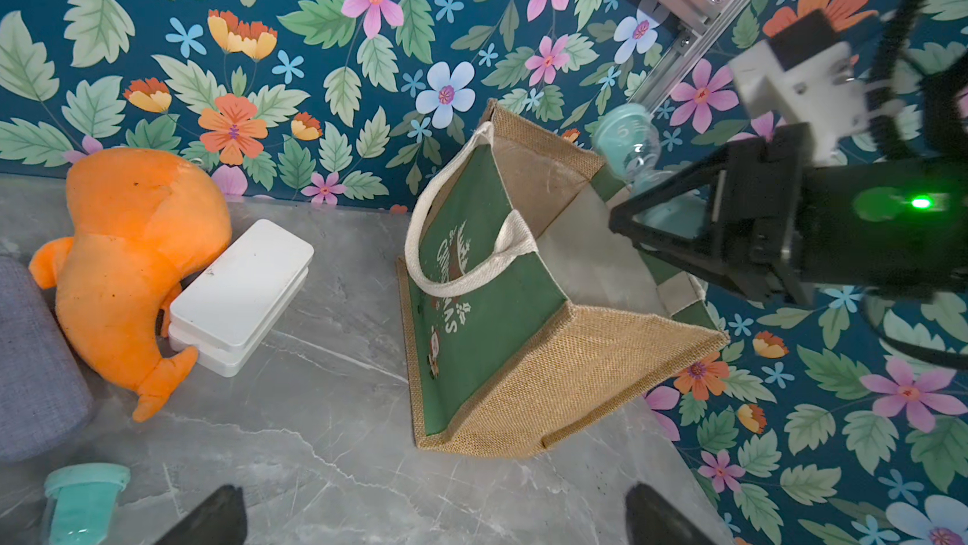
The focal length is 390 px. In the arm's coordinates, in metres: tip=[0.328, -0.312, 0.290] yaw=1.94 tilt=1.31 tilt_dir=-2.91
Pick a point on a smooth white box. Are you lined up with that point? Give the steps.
Smooth white box: at (241, 294)
Spot straight below the gripper: below the picture
Error right in the picture ≈ -0.094 m
Error up in the picture ≈ 0.213 m
Picture right, in the arm's axes = (cos(yaw), sin(yaw)) = (cos(1.94), sin(1.94)) = (-0.361, 0.933)
Picture up, in the arm's axes = (-sin(yaw), cos(yaw)) = (-0.933, -0.361)
Move = error right × picture right + error up × picture up = -0.094 × (-0.361, 0.933) + 0.213 × (-0.933, -0.361) = (-0.165, -0.165) m
New position = tip + move = (0.328, -0.312) + (-0.165, -0.165) = (0.163, -0.477) m
Length of the move = √((-0.165)² + (-0.165)²) = 0.233 m
Lined up (within 0.02 m)? 0.233 ≥ 0.02, so no
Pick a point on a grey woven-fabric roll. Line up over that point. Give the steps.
Grey woven-fabric roll: at (0, 355)
Spot straight below the gripper: below the picture
Error right in the picture ≈ -0.215 m
Error up in the picture ≈ 0.124 m
Picture right, in the arm's axes = (cos(yaw), sin(yaw)) = (cos(1.94), sin(1.94)) = (-0.361, 0.933)
Picture up, in the arm's axes = (-sin(yaw), cos(yaw)) = (-0.933, -0.361)
Move = error right × picture right + error up × picture up = -0.215 × (-0.361, 0.933) + 0.124 × (-0.933, -0.361) = (-0.038, -0.245) m
New position = tip + move = (0.328, -0.312) + (-0.038, -0.245) = (0.290, -0.557) m
Length of the move = √((-0.038)² + (-0.245)²) = 0.248 m
Lined up to begin with (within 0.02 m)? 0.248 ≥ 0.02, so no
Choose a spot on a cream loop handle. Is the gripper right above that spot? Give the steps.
Cream loop handle: at (476, 270)
Spot straight below the gripper: below the picture
Error right in the picture ≈ 0.071 m
Error up in the picture ≈ 0.192 m
Picture right, in the arm's axes = (cos(yaw), sin(yaw)) = (cos(1.94), sin(1.94)) = (-0.361, 0.933)
Picture up, in the arm's axes = (-sin(yaw), cos(yaw)) = (-0.933, -0.361)
Move = error right × picture right + error up × picture up = 0.071 × (-0.361, 0.933) + 0.192 × (-0.933, -0.361) = (-0.205, -0.003) m
New position = tip + move = (0.328, -0.312) + (-0.205, -0.003) = (0.123, -0.315) m
Length of the move = √((-0.205)² + (-0.003)²) = 0.205 m
Lined up (within 0.02 m)? 0.205 ≥ 0.02, so no
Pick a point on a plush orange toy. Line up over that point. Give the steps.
Plush orange toy: at (132, 270)
Spot straight below the gripper: below the picture
Error right in the picture ≈ -0.171 m
Error up in the picture ≈ 0.197 m
Picture right, in the arm's axes = (cos(yaw), sin(yaw)) = (cos(1.94), sin(1.94)) = (-0.361, 0.933)
Picture up, in the arm's axes = (-sin(yaw), cos(yaw)) = (-0.933, -0.361)
Move = error right × picture right + error up × picture up = -0.171 × (-0.361, 0.933) + 0.197 × (-0.933, -0.361) = (-0.122, -0.231) m
New position = tip + move = (0.328, -0.312) + (-0.122, -0.231) = (0.206, -0.543) m
Length of the move = √((-0.122)² + (-0.231)²) = 0.261 m
Lined up to begin with (within 0.02 m)? 0.261 ≥ 0.02, so no
